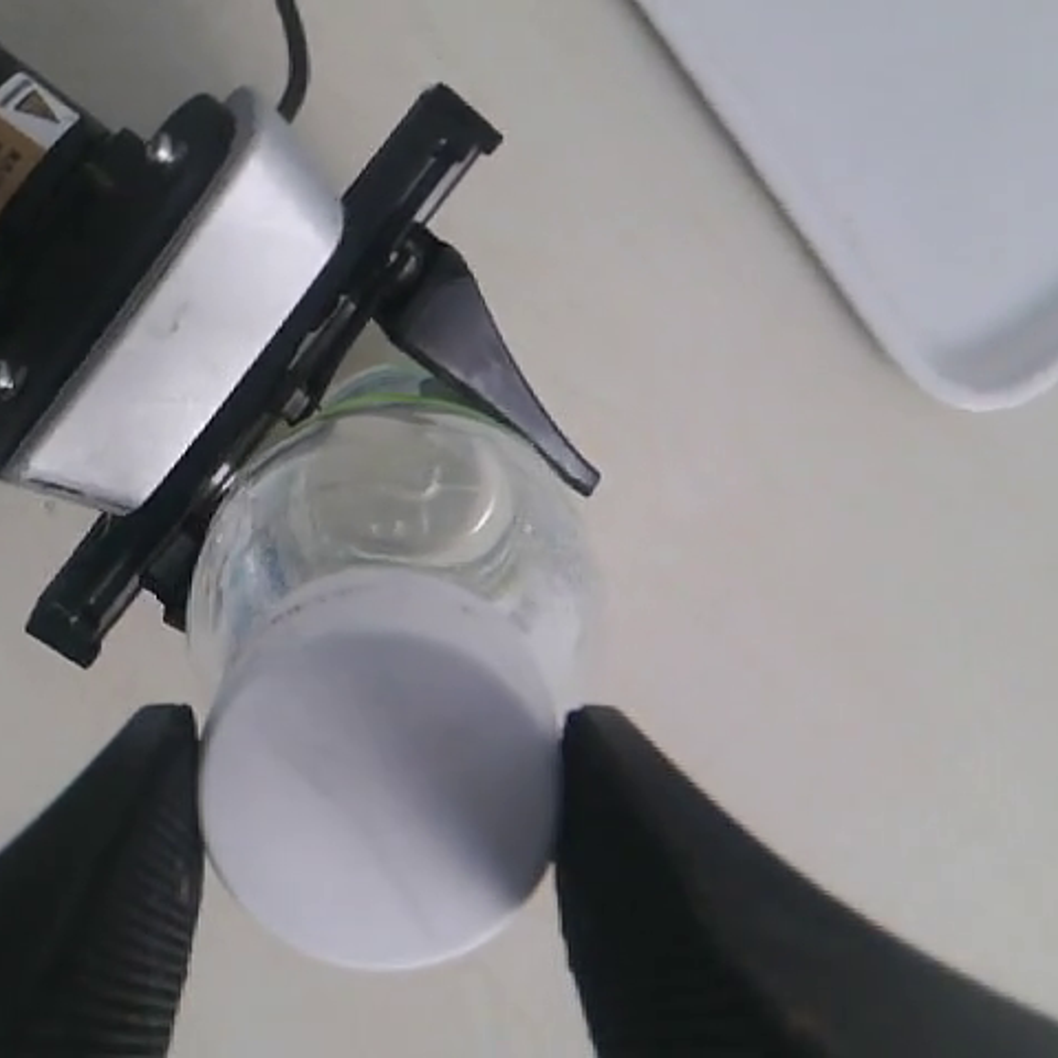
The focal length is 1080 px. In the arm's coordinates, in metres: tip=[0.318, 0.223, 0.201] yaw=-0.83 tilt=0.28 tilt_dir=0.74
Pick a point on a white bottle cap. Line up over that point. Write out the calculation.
White bottle cap: at (378, 799)
Going straight down, the gripper lands at: (363, 532)
Offset right in the picture ≈ -0.001 m
Offset up in the picture ≈ 0.006 m (measured in the arm's xy plane; from this camera angle, the point appears below the landing spot)
Picture right, in the arm's axes = (cos(yaw), sin(yaw)) = (cos(-0.83), sin(-0.83)) = (0.675, -0.738)
Picture up, in the arm's axes = (-sin(yaw), cos(yaw)) = (0.738, 0.675)
Move = offset right × picture right + offset up × picture up = -0.001 × (0.675, -0.738) + 0.006 × (0.738, 0.675) = (0.004, 0.005) m
New position = tip + move = (0.318, 0.223) + (0.004, 0.005) = (0.322, 0.228) m
Length of the move = √(0.004² + 0.005²) = 0.006 m
Already lined up (within 0.02 m)? 0.006 < 0.02, so yes
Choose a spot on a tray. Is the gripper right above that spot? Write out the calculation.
Tray: at (924, 155)
Going straight down, the gripper lands at: (363, 532)
Offset right in the picture ≈ 0.180 m
Offset up in the picture ≈ 0.124 m
Picture right, in the arm's axes = (cos(yaw), sin(yaw)) = (cos(-0.83), sin(-0.83)) = (0.675, -0.738)
Picture up, in the arm's axes = (-sin(yaw), cos(yaw)) = (0.738, 0.675)
Move = offset right × picture right + offset up × picture up = 0.180 × (0.675, -0.738) + 0.124 × (0.738, 0.675) = (0.213, -0.049) m
New position = tip + move = (0.318, 0.223) + (0.213, -0.049) = (0.531, 0.174) m
Length of the move = √(0.213² + (-0.049)²) = 0.219 m
Lined up (within 0.02 m)? 0.219 ≥ 0.02, so no
